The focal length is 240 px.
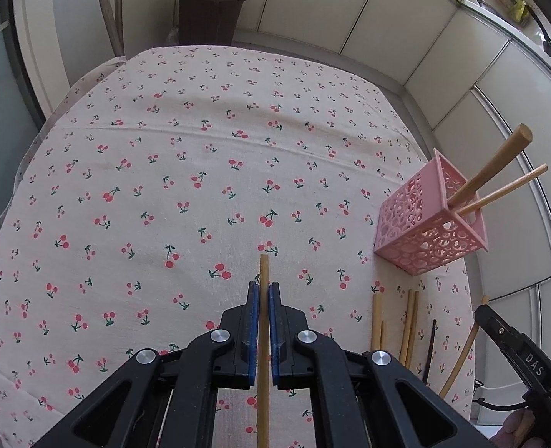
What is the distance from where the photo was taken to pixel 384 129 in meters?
0.326

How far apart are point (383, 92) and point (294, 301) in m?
1.248

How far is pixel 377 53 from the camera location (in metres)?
0.854

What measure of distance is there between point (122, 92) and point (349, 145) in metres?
0.319

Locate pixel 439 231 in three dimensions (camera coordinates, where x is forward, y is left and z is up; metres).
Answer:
(0.164, -0.138, -0.005)

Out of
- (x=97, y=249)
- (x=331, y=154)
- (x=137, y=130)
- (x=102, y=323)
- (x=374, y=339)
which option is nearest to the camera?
(x=102, y=323)

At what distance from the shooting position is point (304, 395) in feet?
0.505

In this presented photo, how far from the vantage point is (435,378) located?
185mm

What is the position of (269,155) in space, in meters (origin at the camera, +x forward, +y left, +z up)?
(0.246, 0.006, 0.073)

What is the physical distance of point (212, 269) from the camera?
179 millimetres

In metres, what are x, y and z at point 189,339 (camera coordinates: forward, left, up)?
(0.151, 0.063, -0.085)

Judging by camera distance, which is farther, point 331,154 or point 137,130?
point 331,154

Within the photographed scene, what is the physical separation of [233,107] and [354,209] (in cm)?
18.3

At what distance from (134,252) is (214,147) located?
13.1 cm

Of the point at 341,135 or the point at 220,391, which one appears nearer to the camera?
the point at 220,391

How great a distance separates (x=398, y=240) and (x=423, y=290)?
0.091 meters

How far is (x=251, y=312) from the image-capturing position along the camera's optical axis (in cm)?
9.2

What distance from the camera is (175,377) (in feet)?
0.192

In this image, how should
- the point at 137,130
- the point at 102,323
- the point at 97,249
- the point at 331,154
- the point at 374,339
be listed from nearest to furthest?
the point at 102,323, the point at 97,249, the point at 374,339, the point at 137,130, the point at 331,154

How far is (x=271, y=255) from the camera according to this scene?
19.8 cm

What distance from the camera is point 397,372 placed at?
56 millimetres

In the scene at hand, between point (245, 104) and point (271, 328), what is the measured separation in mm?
261

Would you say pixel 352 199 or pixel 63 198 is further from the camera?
pixel 352 199
